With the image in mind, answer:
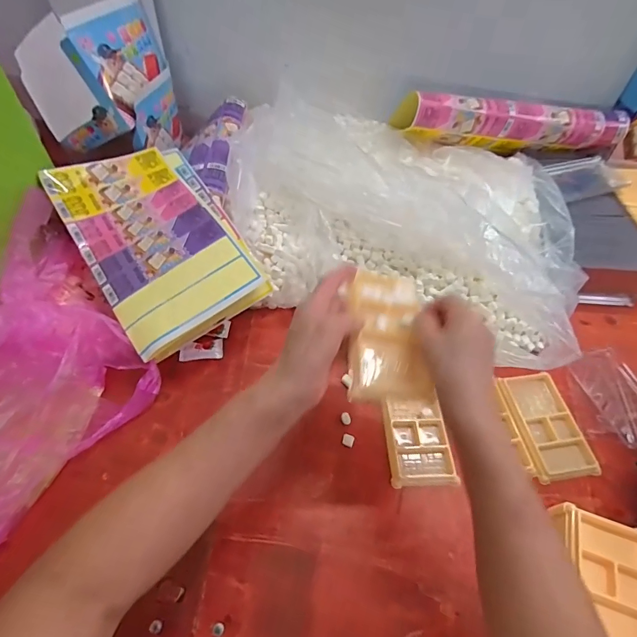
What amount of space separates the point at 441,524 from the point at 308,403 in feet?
0.800

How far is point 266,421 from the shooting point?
1.008 feet

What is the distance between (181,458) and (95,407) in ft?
0.838

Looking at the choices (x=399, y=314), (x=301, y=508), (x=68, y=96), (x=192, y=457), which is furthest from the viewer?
(x=68, y=96)

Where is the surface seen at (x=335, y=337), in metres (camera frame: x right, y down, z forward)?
(0.014, 0.016, 0.330)

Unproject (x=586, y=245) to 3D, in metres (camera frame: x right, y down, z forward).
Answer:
(0.462, -0.125, 0.687)

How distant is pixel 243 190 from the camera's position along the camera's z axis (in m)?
0.576

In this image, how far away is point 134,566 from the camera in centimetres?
26.7

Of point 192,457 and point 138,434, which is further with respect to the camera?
point 138,434

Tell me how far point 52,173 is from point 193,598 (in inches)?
22.69

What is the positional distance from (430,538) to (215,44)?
830 mm

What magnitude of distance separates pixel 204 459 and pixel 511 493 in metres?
0.229

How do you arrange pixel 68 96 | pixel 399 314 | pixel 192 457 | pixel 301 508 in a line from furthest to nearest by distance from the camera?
pixel 68 96 > pixel 301 508 > pixel 399 314 > pixel 192 457

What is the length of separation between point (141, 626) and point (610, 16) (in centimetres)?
112.5

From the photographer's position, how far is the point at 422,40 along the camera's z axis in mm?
826

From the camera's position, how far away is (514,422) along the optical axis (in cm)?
50.9

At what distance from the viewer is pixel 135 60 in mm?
625

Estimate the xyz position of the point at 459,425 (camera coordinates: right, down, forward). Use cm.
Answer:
(11.4, 8.7, 32.2)

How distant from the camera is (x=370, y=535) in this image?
43.1cm

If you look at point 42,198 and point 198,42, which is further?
point 198,42

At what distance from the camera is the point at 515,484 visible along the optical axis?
29.4cm

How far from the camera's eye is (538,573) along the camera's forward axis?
273 millimetres

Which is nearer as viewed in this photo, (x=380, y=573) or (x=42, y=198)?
(x=380, y=573)
